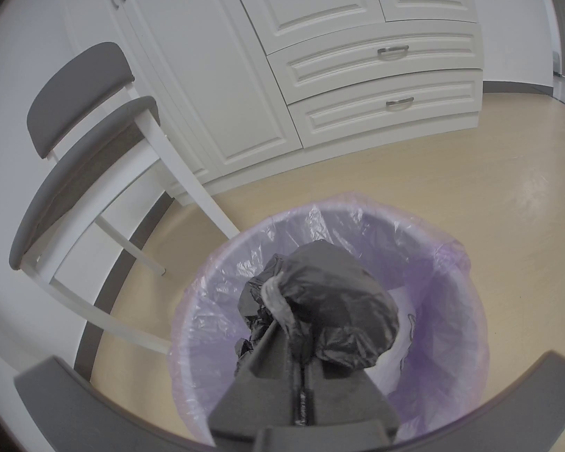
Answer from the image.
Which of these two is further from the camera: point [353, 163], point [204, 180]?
Point [204, 180]
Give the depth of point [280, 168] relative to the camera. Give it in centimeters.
77.6 centimeters
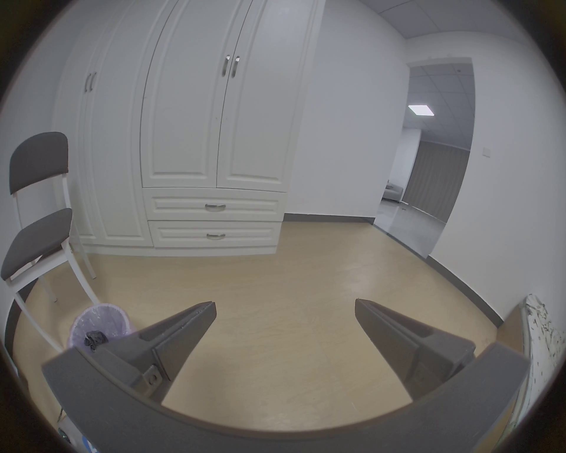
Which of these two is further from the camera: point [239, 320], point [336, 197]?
Point [336, 197]
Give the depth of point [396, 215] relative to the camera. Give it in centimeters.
297.0 centimeters
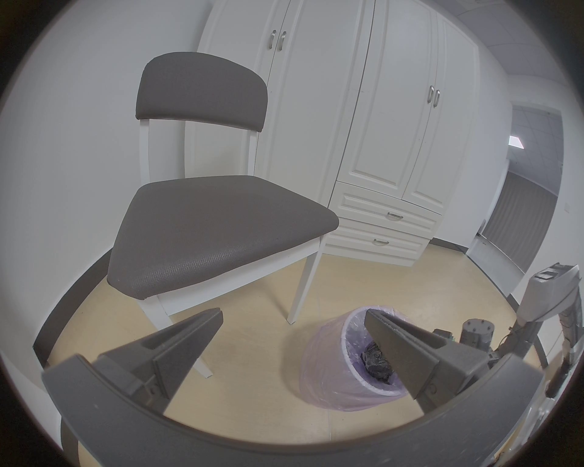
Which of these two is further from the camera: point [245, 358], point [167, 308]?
Point [245, 358]
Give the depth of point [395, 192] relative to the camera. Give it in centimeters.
74.0 centimeters
